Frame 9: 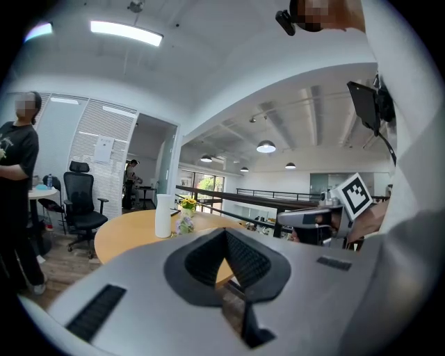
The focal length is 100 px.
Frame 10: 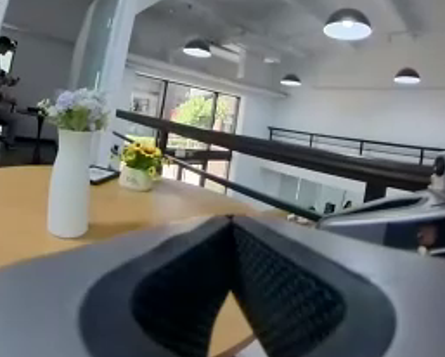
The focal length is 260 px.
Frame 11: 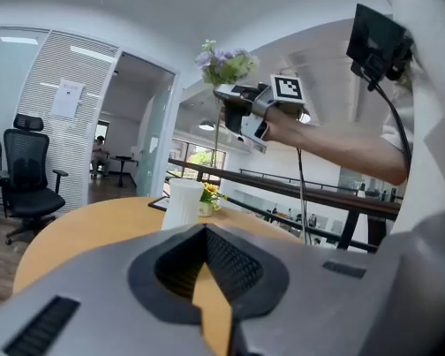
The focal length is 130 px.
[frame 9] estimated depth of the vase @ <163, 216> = 0.48m
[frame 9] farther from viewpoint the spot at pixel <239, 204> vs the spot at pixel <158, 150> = The spot at pixel <239, 204>
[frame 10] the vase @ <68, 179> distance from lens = 0.50m
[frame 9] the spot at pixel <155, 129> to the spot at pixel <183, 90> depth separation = 1.54m
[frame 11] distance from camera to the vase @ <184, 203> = 0.26m
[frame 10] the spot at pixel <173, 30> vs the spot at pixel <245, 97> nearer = The spot at pixel <173, 30>
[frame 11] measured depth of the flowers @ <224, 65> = 0.25m
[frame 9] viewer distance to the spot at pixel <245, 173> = 6.77m
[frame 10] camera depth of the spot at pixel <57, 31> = 3.26m
